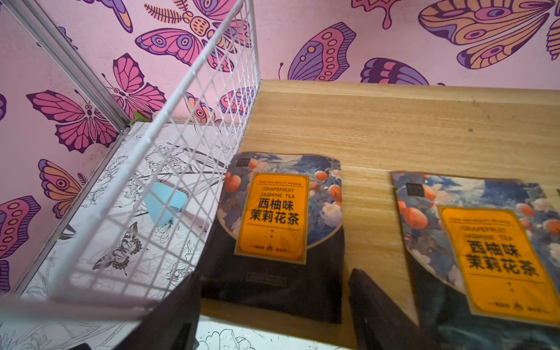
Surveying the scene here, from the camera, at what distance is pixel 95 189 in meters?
0.429

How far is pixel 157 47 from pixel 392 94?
18.15 inches

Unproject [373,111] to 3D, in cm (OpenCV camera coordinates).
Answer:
(8.3, -4.7, 16.6)

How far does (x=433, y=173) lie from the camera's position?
129mm

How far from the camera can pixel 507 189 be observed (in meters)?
0.118

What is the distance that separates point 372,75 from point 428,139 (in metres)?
0.326

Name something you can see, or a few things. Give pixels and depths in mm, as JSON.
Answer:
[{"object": "shelf", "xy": [393, 121], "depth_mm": 158}, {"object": "grapefruit tea bag", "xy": [281, 218], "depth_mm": 116}]

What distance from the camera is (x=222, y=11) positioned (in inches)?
13.92

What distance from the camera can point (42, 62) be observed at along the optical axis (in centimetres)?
39.6

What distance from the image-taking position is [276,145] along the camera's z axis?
0.152m

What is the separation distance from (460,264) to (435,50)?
1.380ft

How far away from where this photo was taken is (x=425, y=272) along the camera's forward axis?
0.323 feet

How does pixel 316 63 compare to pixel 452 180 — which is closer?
pixel 452 180

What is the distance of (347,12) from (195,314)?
430 mm

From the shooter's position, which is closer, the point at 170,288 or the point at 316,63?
the point at 170,288

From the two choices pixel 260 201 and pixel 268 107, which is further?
pixel 268 107

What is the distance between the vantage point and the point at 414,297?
9.5 cm

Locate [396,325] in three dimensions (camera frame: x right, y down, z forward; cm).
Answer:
(3.9, 4.6, 6.4)
